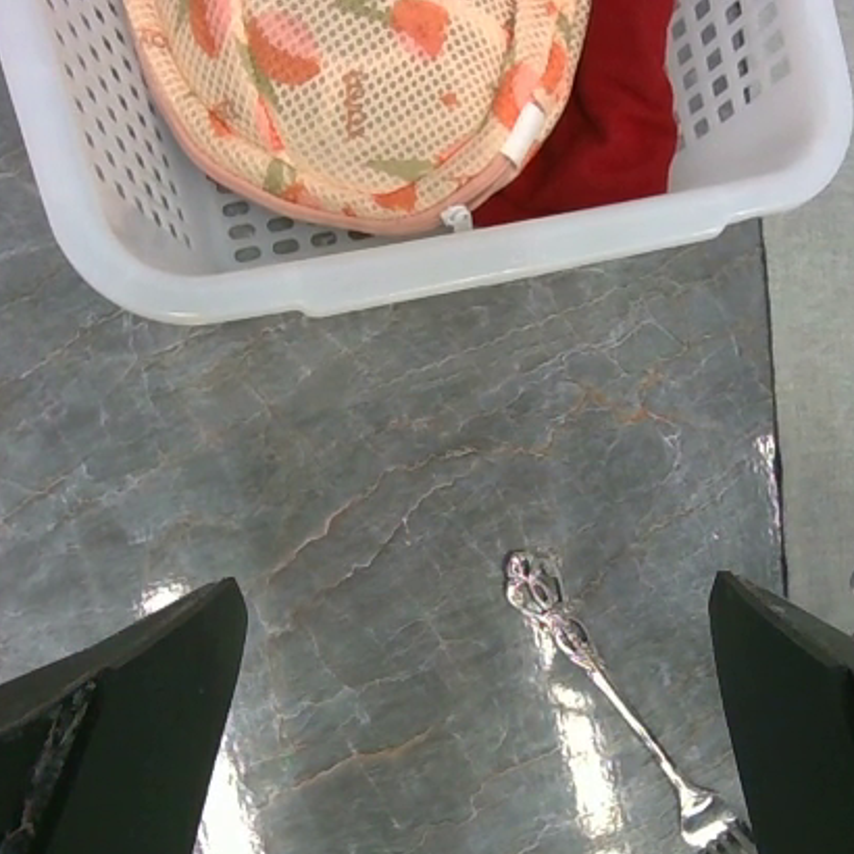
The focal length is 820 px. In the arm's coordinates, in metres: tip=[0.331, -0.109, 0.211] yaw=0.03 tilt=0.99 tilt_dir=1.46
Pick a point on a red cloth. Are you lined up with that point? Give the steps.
Red cloth: pixel (609, 148)
Going straight down, the gripper lands at: (380, 585)
Offset right in the image ≈ 0.083 m
Offset up in the image ≈ 0.172 m
Image right, in the arm's axes = (cos(yaw), sin(yaw)) = (cos(0.03), sin(0.03)) = (1.000, 0.030)
Image up, in the arm's axes = (-sin(yaw), cos(yaw)) = (-0.030, 1.000)
Move = offset right × image right + offset up × image up = 0.083 × (1.000, 0.030) + 0.172 × (-0.030, 1.000) = (0.078, 0.174) m
Goal = tip + move = (0.331, -0.109) + (0.078, 0.174) = (0.409, 0.065) m
Distance to move = √(0.078² + 0.174²) = 0.191 m
Lined up (within 0.02 m)? 0.191 ≥ 0.02, so no
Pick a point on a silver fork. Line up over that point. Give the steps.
Silver fork: pixel (715, 832)
Going straight down, the gripper lands at: (380, 585)
Offset right in the image ≈ 0.154 m
Offset up in the image ≈ -0.114 m
Image right, in the arm's axes = (cos(yaw), sin(yaw)) = (cos(0.03), sin(0.03)) = (1.000, 0.030)
Image up, in the arm's axes = (-sin(yaw), cos(yaw)) = (-0.030, 1.000)
Move = offset right × image right + offset up × image up = 0.154 × (1.000, 0.030) + (-0.114) × (-0.030, 1.000) = (0.157, -0.109) m
Goal = tip + move = (0.331, -0.109) + (0.157, -0.109) = (0.488, -0.218) m
Distance to move = √(0.157² + (-0.109)²) = 0.191 m
Lined up to begin with (within 0.02 m)? 0.191 ≥ 0.02, so no
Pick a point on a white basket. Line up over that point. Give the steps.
White basket: pixel (761, 67)
Going straight down, the gripper lands at: (380, 585)
Offset right in the image ≈ 0.131 m
Offset up in the image ≈ 0.191 m
Image right, in the arm's axes = (cos(yaw), sin(yaw)) = (cos(0.03), sin(0.03)) = (1.000, 0.030)
Image up, in the arm's axes = (-sin(yaw), cos(yaw)) = (-0.030, 1.000)
Move = offset right × image right + offset up × image up = 0.131 × (1.000, 0.030) + 0.191 × (-0.030, 1.000) = (0.125, 0.195) m
Goal = tip + move = (0.331, -0.109) + (0.125, 0.195) = (0.456, 0.086) m
Distance to move = √(0.125² + 0.195²) = 0.232 m
Lined up to begin with (within 0.02 m)? 0.232 ≥ 0.02, so no
